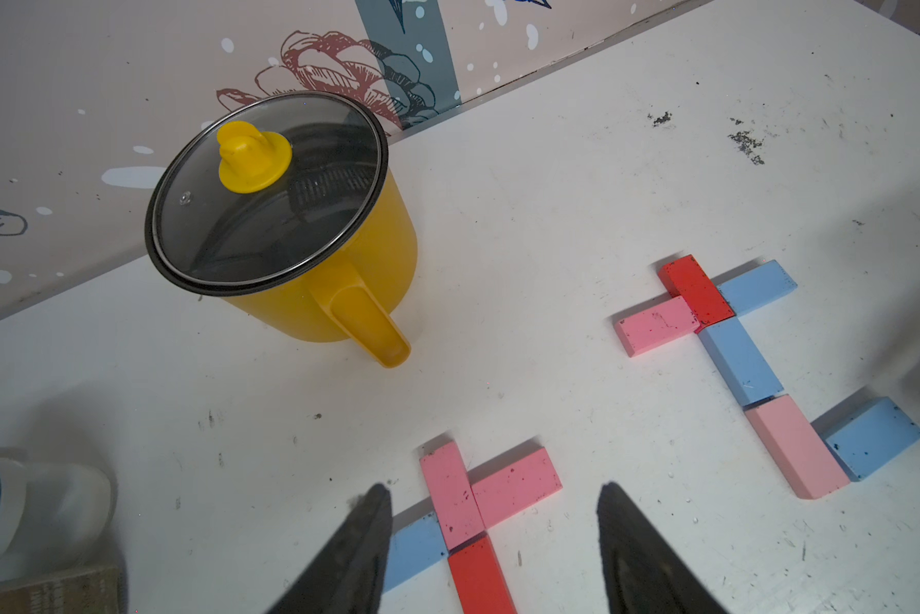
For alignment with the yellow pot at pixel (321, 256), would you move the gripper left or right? Left.
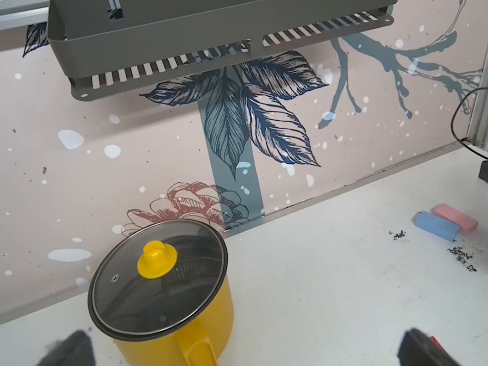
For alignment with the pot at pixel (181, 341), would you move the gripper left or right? Left.
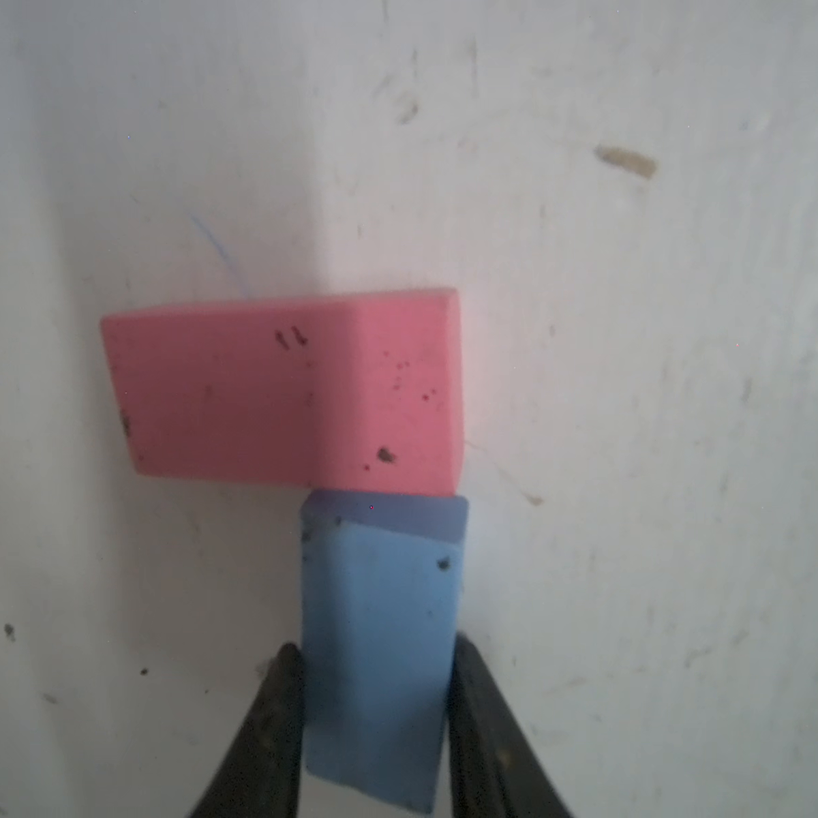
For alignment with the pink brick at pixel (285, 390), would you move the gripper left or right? Left.
